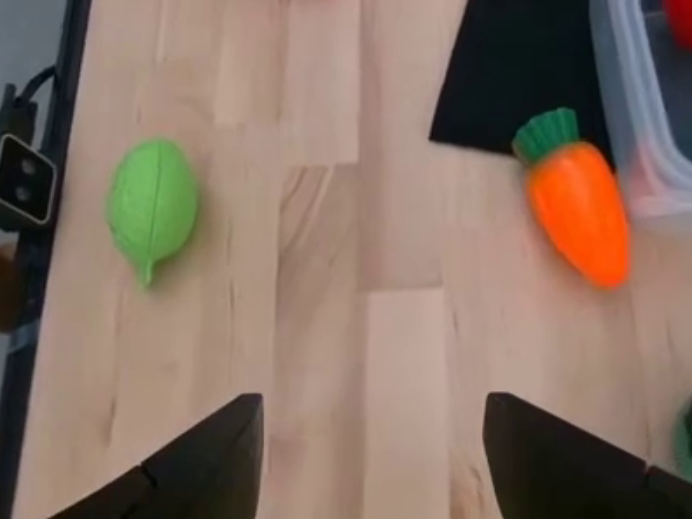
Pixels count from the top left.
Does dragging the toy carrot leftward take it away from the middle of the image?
No
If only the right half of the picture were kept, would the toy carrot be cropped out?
No
